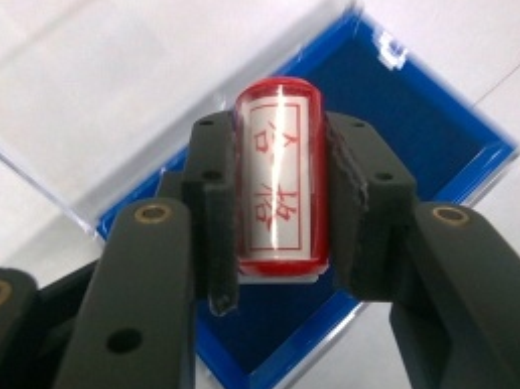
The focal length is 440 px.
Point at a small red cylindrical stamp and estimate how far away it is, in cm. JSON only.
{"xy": [281, 190], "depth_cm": 10.1}
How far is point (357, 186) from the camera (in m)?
0.086
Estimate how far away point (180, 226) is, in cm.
7.6
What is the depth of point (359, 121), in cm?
10.8
